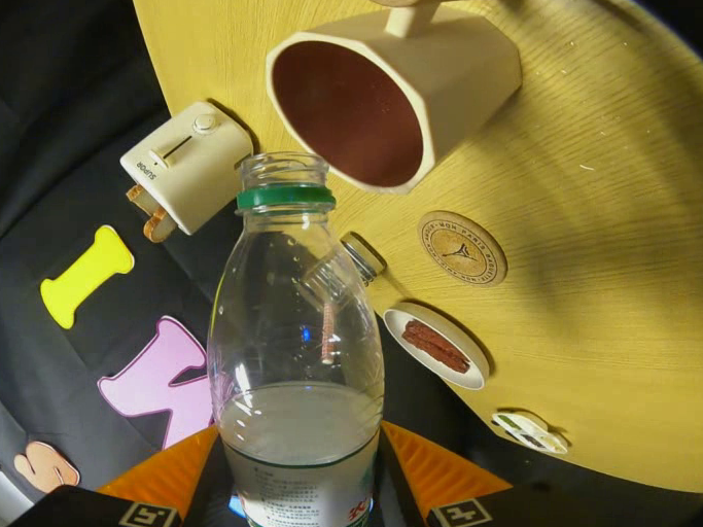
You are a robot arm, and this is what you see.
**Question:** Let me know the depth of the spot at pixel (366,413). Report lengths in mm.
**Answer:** Around 98 millimetres

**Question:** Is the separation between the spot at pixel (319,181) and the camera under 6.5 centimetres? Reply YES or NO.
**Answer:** NO

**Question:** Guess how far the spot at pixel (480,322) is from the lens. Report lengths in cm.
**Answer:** Around 38.5 centimetres

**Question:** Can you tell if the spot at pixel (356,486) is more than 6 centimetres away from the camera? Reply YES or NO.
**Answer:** YES

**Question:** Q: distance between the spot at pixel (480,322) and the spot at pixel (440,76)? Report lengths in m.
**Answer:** Around 0.350 metres

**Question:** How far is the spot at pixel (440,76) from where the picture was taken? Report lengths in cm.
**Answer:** Around 9.5 centimetres

